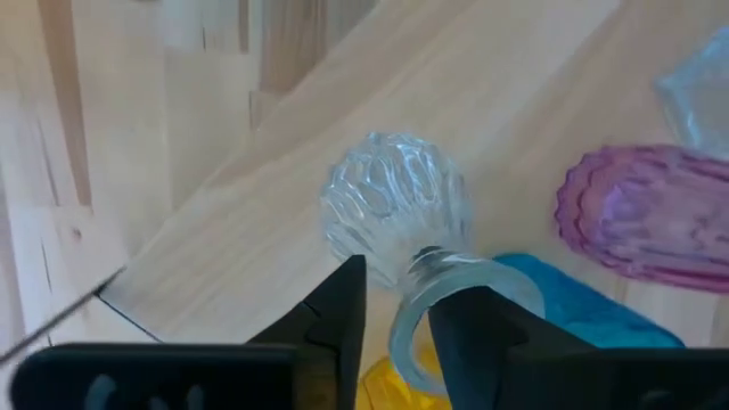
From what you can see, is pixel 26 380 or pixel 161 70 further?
pixel 161 70

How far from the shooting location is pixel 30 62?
0.194 metres

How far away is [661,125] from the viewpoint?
8.24 inches

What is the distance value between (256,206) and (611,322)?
159 millimetres

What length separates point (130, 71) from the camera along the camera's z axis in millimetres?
202

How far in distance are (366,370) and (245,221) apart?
107mm

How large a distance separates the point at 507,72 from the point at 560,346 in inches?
6.55

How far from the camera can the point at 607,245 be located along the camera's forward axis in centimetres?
17.6

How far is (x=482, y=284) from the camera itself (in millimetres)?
84

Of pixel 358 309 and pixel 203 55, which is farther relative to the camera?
pixel 203 55

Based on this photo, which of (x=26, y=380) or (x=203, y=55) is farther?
(x=203, y=55)

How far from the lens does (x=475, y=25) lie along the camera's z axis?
7.18 inches

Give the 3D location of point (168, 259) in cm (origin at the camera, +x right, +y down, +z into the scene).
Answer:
(-9.8, 2.5, 18.2)

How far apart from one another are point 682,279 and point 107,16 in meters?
0.306

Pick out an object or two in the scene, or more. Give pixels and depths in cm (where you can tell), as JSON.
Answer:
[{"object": "teal vase", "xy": [570, 301], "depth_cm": 15.4}, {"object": "pink vase", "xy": [649, 216], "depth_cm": 15.9}, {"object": "clear vase", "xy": [393, 205]}]

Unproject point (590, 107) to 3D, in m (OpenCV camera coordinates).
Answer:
(0.123, -0.055, 0.201)

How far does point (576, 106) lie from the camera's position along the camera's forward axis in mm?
199

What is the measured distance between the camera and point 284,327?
0.064 metres
